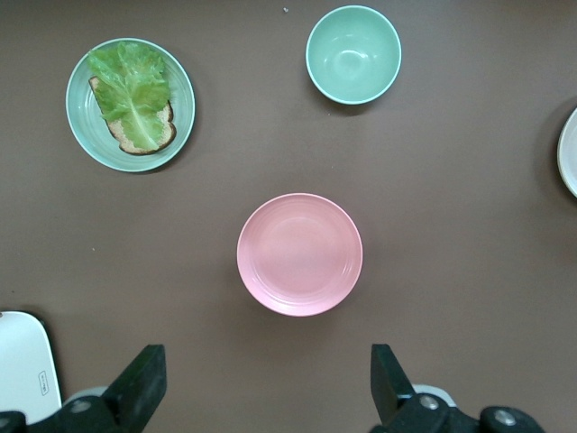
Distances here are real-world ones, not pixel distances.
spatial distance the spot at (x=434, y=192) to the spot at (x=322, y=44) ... 28.7 centimeters
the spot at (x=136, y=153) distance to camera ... 54.4 centimeters
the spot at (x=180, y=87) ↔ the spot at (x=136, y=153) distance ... 12.5 centimeters
